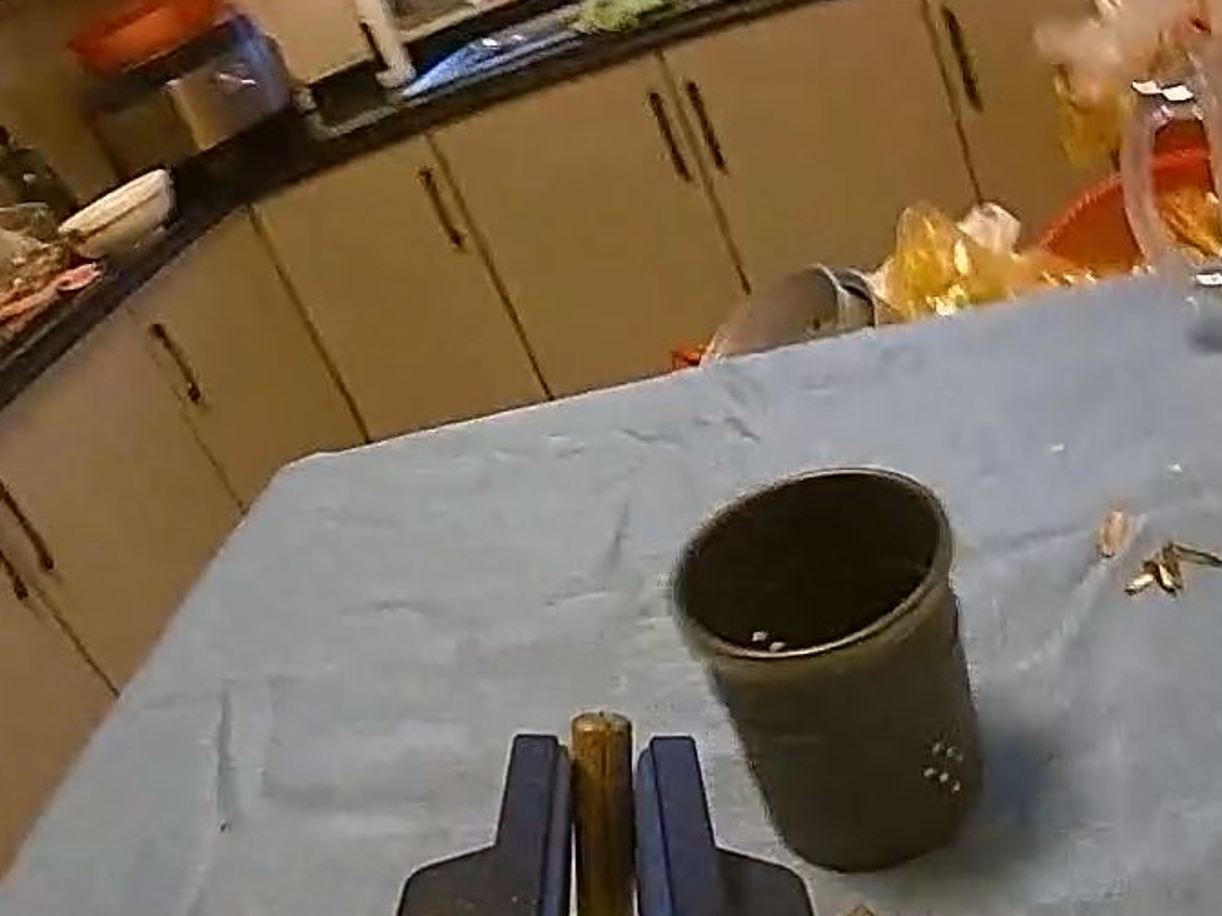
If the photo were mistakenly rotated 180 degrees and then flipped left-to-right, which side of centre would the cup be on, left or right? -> Right.
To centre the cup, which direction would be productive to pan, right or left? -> Right.
